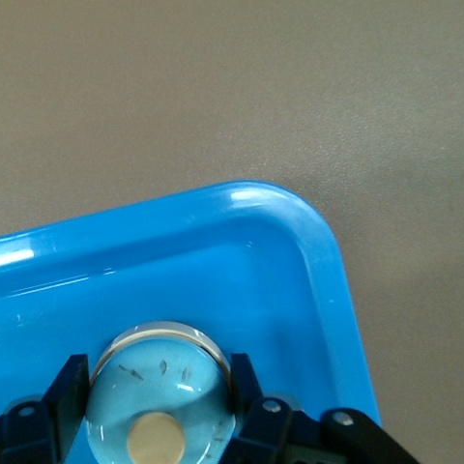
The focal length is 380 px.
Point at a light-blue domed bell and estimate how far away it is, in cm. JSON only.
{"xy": [162, 417], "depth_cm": 12.8}
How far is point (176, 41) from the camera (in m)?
0.17
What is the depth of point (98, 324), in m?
0.17
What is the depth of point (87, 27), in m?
0.17
